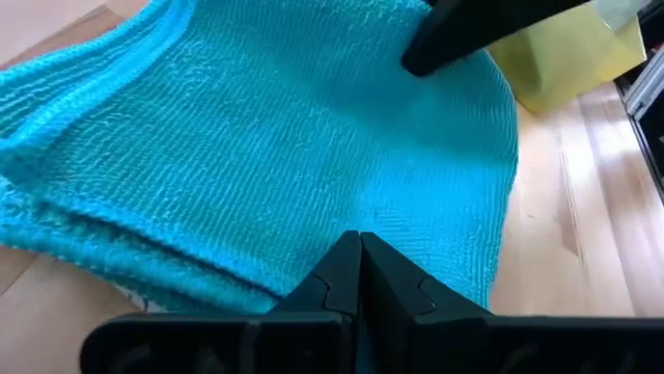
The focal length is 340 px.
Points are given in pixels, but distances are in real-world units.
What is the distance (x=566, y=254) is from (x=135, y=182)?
7.70 inches

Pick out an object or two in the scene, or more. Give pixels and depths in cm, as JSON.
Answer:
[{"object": "towel", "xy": [310, 156], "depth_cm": 12.4}]

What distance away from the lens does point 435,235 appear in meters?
0.127

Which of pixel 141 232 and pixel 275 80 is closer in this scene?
pixel 141 232

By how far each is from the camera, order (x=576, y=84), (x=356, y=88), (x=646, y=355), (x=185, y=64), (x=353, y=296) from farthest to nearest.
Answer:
(x=576, y=84)
(x=356, y=88)
(x=185, y=64)
(x=353, y=296)
(x=646, y=355)

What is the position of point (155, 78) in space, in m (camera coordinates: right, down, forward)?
(-0.057, -0.035, 0.106)

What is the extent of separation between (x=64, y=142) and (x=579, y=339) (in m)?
0.112

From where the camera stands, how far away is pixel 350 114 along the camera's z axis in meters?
0.138

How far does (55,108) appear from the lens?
88 mm

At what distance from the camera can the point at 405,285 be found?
6.9 centimetres

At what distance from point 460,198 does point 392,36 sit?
0.070 m

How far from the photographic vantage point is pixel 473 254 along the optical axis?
0.127m

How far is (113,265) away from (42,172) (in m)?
0.029

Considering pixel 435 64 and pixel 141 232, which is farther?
pixel 435 64

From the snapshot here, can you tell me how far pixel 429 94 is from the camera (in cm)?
14.3

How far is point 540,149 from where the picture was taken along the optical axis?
211mm

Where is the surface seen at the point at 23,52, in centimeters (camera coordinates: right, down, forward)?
(-8.7, -3.8, 9.3)

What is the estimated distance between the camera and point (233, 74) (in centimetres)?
12.1
